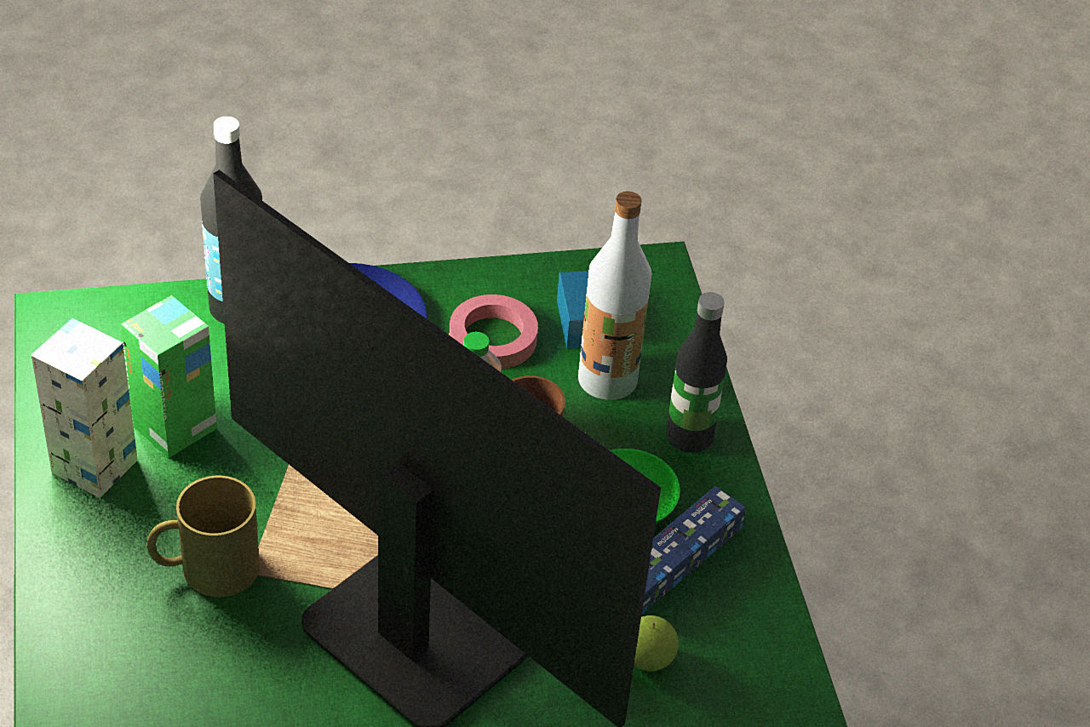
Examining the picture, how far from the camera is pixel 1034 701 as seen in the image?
328.5 centimetres

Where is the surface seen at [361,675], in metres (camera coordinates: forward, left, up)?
(2.223, 0.202, -0.343)

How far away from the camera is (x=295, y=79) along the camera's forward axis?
14.136ft

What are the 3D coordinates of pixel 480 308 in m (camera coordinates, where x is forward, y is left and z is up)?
(2.628, 0.083, 0.071)

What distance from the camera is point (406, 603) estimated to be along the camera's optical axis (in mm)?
2177

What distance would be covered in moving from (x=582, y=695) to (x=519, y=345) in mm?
633

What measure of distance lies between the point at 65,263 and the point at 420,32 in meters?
1.018

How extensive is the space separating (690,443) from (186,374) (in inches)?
24.25

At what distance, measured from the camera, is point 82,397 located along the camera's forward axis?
2.272 m

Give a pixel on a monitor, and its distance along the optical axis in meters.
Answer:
(432,483), 2.060 meters

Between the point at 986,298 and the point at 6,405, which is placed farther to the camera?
the point at 986,298

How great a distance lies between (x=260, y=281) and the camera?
2097mm

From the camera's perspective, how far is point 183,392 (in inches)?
94.10

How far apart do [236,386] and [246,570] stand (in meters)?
0.210

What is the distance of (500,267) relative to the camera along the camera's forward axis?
2.714 metres

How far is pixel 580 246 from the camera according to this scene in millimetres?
3992

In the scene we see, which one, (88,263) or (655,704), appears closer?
(655,704)

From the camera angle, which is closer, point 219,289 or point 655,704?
point 655,704
